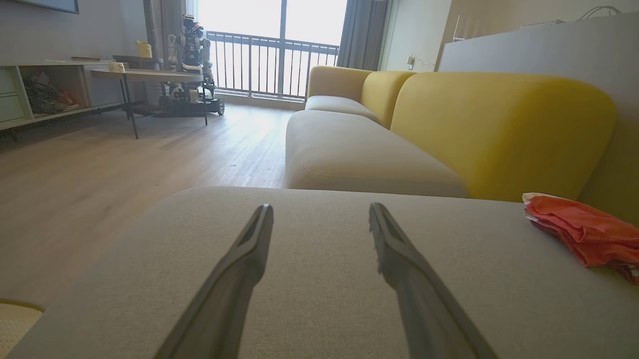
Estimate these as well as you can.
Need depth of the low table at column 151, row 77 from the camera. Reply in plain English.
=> About 1816 millimeters.
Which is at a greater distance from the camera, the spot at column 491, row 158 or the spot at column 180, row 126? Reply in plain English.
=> That would be the spot at column 180, row 126.
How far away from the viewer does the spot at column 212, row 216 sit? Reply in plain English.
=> Somewhere near 392 millimeters.
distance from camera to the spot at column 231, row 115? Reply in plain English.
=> Estimated at 2963 millimeters.
